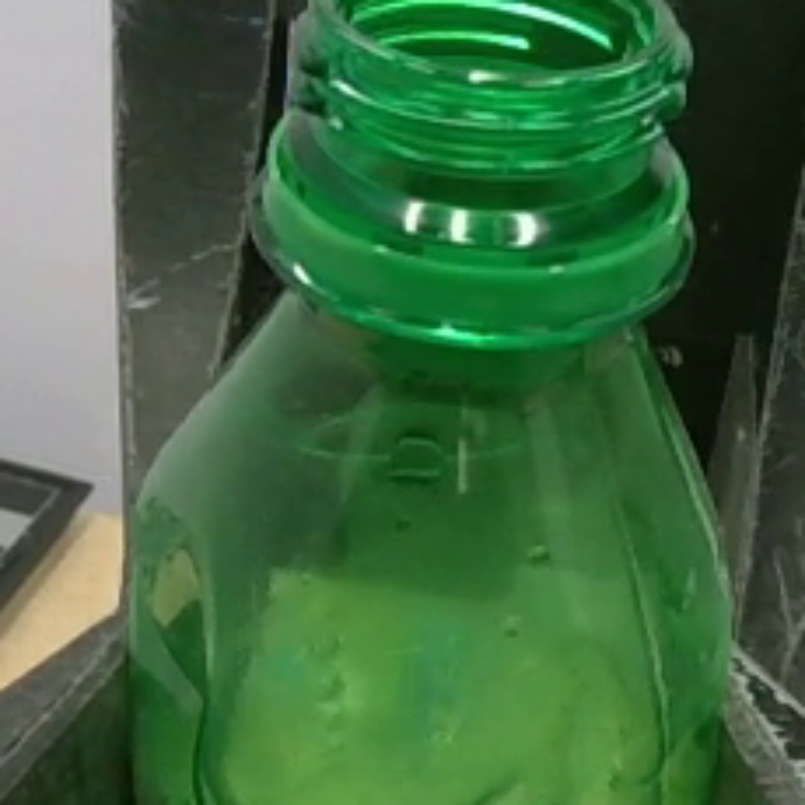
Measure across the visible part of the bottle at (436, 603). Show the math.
Actual size: about 4.8 cm
Opposite edges: (131, 603), (729, 603)
Size in the image = 729 - 131 = 598 px
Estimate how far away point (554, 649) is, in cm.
10.0
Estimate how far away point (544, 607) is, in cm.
9.9
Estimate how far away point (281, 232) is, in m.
0.09
